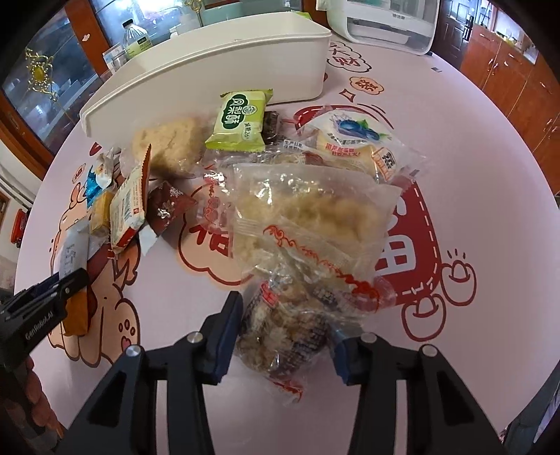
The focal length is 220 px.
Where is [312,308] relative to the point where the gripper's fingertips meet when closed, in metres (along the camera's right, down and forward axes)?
(0.013, -0.007, -0.039)

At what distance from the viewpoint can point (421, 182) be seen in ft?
0.499

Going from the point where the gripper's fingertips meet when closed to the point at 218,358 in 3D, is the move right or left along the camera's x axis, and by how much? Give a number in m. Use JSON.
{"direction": "left", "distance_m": 0.024}

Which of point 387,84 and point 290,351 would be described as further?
point 387,84

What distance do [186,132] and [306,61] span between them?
0.428 ft

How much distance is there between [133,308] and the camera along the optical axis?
0.435 feet

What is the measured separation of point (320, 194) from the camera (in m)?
0.104

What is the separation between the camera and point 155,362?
6.2 cm

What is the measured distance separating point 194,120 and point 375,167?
15.8cm

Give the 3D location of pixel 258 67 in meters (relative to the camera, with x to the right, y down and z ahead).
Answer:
(-0.021, -0.162, 0.151)

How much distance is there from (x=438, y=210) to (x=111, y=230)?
0.909ft

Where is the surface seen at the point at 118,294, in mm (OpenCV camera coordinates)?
(-137, 45, 138)

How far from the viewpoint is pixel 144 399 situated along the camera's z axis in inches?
1.80

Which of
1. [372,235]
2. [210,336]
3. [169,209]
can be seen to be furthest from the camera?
[169,209]

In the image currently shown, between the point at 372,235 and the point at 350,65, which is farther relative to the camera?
the point at 350,65

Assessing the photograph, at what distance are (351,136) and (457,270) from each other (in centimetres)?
12.8

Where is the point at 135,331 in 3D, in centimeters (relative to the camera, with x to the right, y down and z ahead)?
(-11.2, 7.0, 12.6)

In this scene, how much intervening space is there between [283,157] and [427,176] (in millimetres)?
132

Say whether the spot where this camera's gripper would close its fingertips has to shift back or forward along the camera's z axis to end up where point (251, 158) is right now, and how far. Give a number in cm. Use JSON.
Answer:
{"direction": "forward", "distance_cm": 2.2}

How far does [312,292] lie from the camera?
9.2cm

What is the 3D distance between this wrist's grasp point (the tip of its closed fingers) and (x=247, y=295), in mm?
22

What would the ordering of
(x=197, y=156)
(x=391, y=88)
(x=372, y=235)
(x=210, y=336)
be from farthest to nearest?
1. (x=391, y=88)
2. (x=197, y=156)
3. (x=372, y=235)
4. (x=210, y=336)

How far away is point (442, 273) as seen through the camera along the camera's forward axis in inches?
4.85

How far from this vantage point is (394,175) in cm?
11.6

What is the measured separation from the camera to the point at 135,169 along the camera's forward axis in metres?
0.136

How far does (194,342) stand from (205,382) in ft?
0.056

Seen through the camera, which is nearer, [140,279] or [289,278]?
[289,278]
